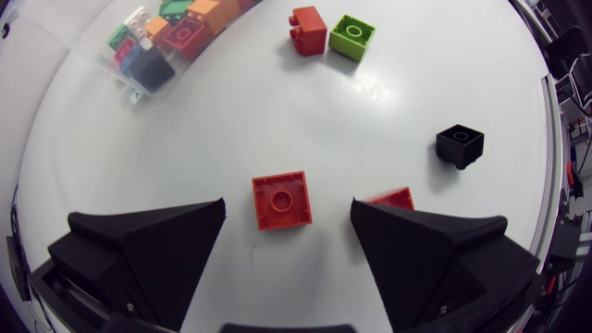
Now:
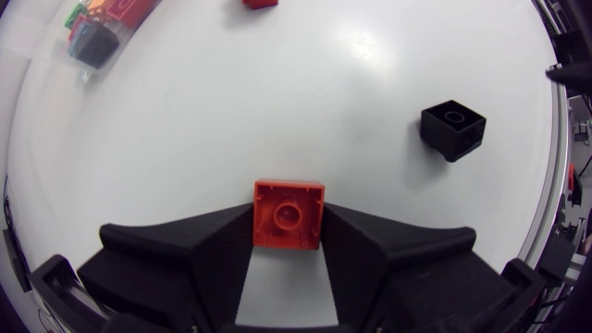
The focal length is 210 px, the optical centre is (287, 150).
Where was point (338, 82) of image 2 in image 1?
[374, 116]
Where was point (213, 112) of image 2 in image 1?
[278, 139]
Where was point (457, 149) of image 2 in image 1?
[465, 159]
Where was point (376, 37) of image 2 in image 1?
[398, 79]
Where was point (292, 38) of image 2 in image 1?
[337, 81]
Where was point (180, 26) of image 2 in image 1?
[238, 64]
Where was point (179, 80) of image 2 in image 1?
[244, 111]
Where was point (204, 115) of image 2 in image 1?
[270, 141]
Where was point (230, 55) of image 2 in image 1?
[289, 93]
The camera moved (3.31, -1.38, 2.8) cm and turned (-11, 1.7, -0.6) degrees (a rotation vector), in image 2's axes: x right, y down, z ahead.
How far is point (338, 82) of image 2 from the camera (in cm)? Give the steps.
Match in image 1: (374, 116)
Lens distortion: too large to triangulate
Estimated depth ≈ 11.6 cm
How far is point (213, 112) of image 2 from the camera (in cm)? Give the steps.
Match in image 1: (278, 139)
Lens distortion: small
Without the rotation = (278, 139) rotated by (11, -1.7, 0.6) degrees = (272, 97)
Shift in x = 272 − 213 = 59 px
Pixels from centre = 272 − 287 = -15 px
Depth = (focal length × move right − pixels from centre × move ahead) / shift = (210 × 3.31 − (-15) × 2.8) / 59 = (695.1 − (-42)) / 59 = 737.1 / 59 = 12.5 cm
